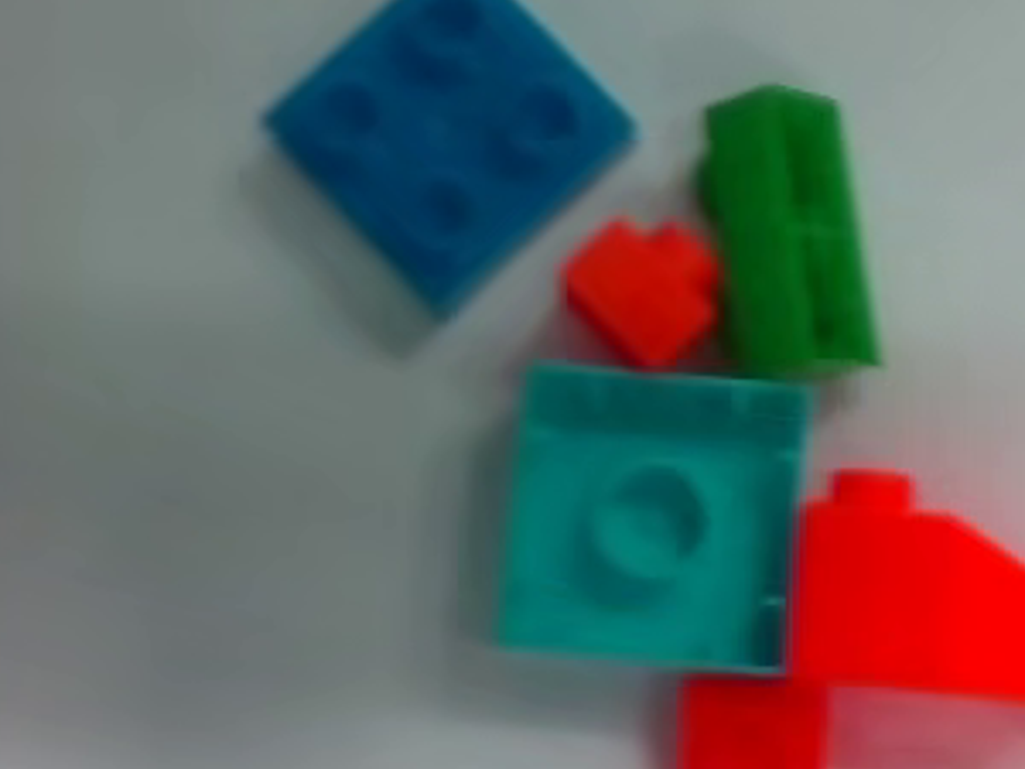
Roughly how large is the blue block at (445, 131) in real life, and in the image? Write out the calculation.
Actual size ≈ 3.0 cm
Edges: (352, 219), (549, 35)
Apparent size = √((549 − 352)² + (219 − 35)²) = 270 px
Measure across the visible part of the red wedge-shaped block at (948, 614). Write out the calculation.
Actual size ≈ 1.7 cm
Edges: (941, 691), (957, 520)
Apparent size = √((957 − 941)² + (691 − 520)²) = 172 px
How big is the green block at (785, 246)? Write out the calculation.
Actual size ≈ 3.1 cm
Edges: (761, 91), (807, 378)
Apparent size = √((807 − 761)² + (378 − 91)²) = 291 px
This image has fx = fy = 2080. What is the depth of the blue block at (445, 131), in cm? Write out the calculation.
Depth = focal length × actual size ÷ apparent size = 2080 × 3.0 ÷ 270 = 23.1 cm
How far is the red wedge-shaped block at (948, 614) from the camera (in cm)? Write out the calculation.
Depth = focal length × actual size ÷ apparent size = 2080 × 1.7 ÷ 172 = 20.6 cm
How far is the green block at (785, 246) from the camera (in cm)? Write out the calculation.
Depth = focal length × actual size ÷ apparent size = 2080 × 3.1 ÷ 291 = 22.2 cm
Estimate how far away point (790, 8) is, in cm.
24.1
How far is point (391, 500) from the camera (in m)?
0.236
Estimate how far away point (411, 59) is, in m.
0.234
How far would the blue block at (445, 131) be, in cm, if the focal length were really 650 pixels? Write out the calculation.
Depth = focal length × actual size ÷ apparent size = 650 × 3.0 ÷ 270 = 7.2 cm
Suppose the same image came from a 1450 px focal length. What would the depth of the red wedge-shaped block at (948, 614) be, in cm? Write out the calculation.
Depth = focal length × actual size ÷ apparent size = 1450 × 1.7 ÷ 172 = 14.3 cm
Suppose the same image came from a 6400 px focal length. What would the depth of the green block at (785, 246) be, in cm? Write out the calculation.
Depth = focal length × actual size ÷ apparent size = 6400 × 3.1 ÷ 291 = 68.2 cm
